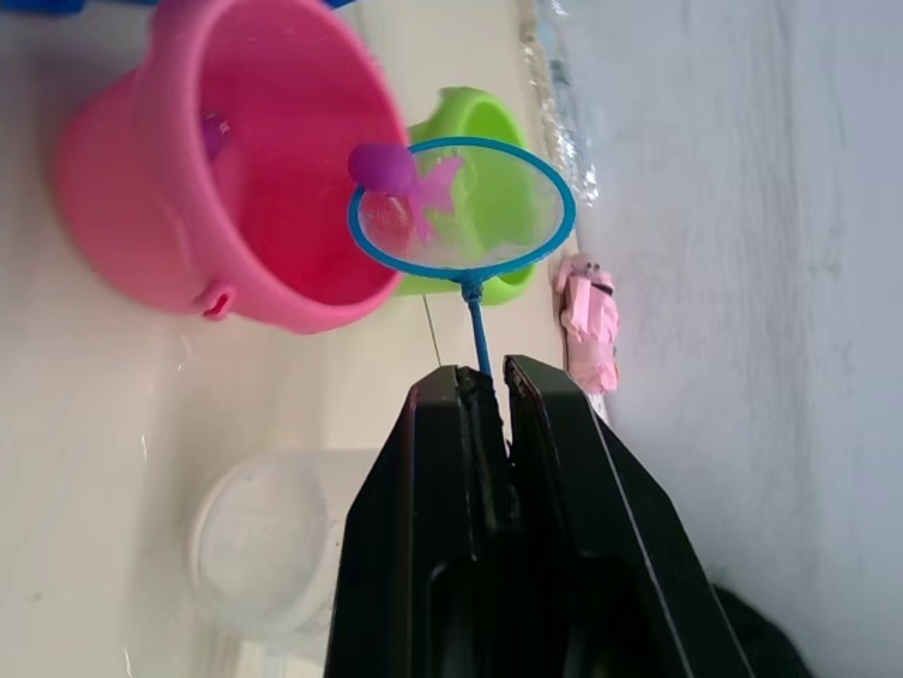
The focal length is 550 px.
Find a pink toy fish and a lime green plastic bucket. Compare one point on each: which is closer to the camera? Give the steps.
Pink toy fish: at (384, 168), depth ≈ 18.6 cm
Lime green plastic bucket: at (469, 112), depth ≈ 27.8 cm
Compare the depths: 18.6 < 27.8
Closer: pink toy fish
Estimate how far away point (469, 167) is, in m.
0.20
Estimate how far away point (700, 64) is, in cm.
57.4
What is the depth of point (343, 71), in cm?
19.6
